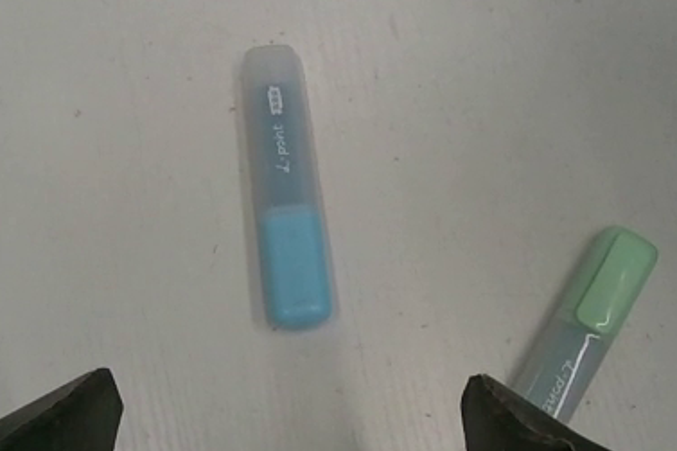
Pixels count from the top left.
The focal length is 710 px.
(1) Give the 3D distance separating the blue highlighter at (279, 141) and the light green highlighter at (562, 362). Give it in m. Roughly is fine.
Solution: My estimate is 0.14 m.
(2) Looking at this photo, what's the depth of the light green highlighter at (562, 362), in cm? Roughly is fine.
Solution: Estimated at 26 cm.
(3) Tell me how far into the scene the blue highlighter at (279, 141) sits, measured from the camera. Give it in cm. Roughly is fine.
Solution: 28 cm from the camera.
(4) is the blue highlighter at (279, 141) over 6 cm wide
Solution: no
